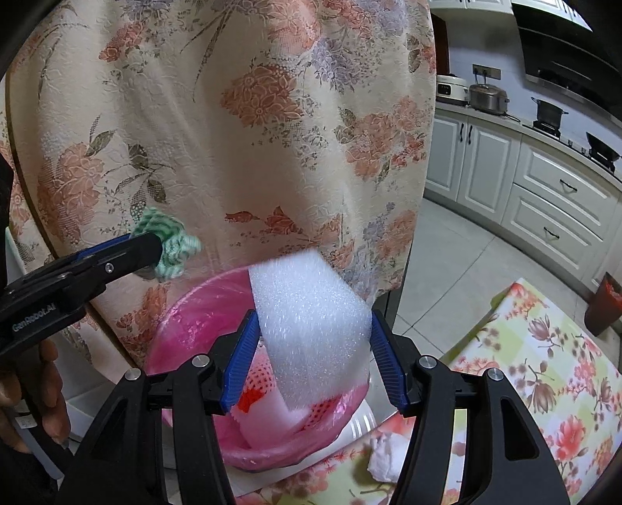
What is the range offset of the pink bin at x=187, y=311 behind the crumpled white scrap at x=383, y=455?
Depth difference is 125 millimeters.
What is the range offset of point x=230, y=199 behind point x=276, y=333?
Depth difference is 171 millimeters.
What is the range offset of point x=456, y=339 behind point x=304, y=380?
Depth difference is 745 millimeters.
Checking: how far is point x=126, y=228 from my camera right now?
Approximately 198 millimeters.
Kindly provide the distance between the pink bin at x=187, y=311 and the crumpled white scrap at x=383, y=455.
Somewhere around 280 millimeters.
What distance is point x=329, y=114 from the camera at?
It's about 254 millimeters away.
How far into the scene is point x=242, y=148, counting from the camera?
235 millimeters or so.
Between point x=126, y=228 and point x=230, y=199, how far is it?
Estimated: 131 millimeters.
